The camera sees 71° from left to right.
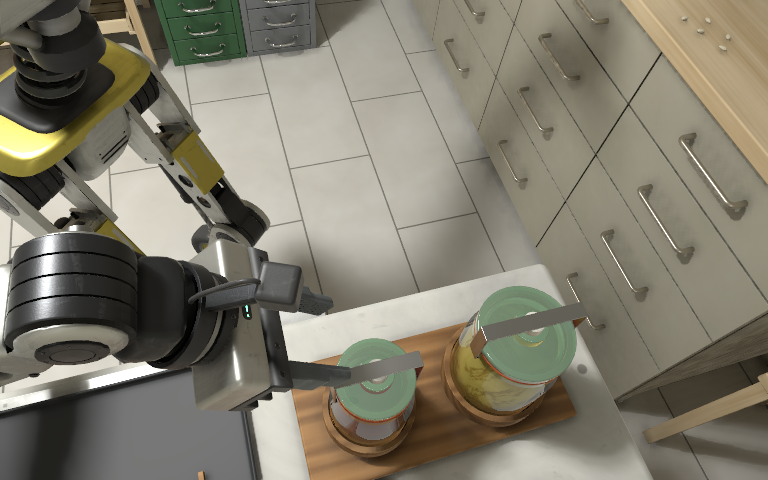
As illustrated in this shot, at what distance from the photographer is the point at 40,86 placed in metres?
0.81

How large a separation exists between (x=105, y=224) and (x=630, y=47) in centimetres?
108.8

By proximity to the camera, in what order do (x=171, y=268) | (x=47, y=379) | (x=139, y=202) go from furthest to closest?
(x=139, y=202)
(x=47, y=379)
(x=171, y=268)

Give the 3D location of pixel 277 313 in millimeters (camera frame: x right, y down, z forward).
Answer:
(-78, 54, 393)

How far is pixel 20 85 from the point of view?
78.5 centimetres

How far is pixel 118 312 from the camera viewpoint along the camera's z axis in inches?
11.17

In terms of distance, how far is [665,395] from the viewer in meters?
1.58

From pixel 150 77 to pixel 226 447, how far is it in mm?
677

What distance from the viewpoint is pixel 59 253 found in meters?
0.28

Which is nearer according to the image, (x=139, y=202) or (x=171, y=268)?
(x=171, y=268)

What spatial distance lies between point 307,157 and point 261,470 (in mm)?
1435

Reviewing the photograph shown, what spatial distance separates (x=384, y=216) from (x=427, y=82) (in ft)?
2.24

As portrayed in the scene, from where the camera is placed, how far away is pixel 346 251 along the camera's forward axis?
1737 millimetres

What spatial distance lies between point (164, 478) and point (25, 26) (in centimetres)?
57.3

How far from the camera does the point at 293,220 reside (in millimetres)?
1781

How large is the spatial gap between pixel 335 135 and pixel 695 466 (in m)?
1.54

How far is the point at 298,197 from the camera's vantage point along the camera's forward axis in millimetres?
1830

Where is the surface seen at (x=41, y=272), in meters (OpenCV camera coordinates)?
(-0.175, 0.017, 0.274)

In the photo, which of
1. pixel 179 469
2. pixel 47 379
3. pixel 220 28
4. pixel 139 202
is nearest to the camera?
pixel 179 469

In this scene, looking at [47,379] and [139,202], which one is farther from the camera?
[139,202]

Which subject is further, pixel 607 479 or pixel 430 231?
pixel 430 231

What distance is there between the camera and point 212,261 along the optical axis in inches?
14.98

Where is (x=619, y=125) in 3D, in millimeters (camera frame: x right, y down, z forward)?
(531, -258, 1211)
